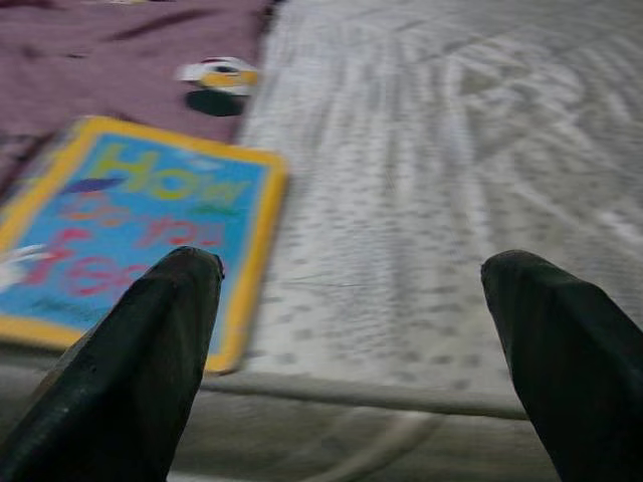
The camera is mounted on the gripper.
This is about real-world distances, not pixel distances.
How far is the point at [392, 125] located from the point at [386, 148]?
About 4 cm.
What's the distance to the point at [526, 90] from the camera position?
About 46 cm.
how far away is the point at [386, 148] from the camera in this shot
About 37 cm.
Report the point-to-point distance between the point at [358, 275] and the point at [414, 219].
About 7 cm.
Based on this photo, what's the distance between the point at [102, 284] and the point at [104, 134]?
About 14 cm.
Camera distance of the point at [104, 134]?
About 31 cm.
